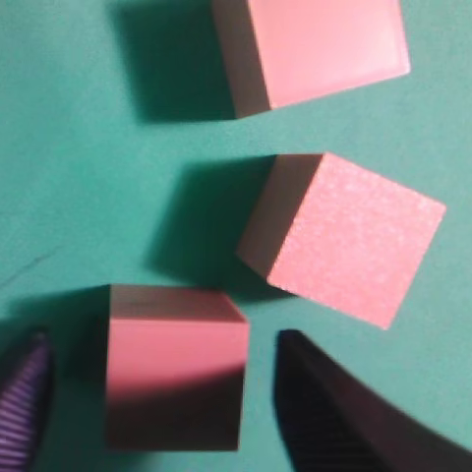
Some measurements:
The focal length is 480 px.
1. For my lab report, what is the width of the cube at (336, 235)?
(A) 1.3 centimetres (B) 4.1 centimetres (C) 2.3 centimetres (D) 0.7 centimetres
(B) 4.1 centimetres
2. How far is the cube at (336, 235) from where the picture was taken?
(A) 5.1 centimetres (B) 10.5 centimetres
(B) 10.5 centimetres
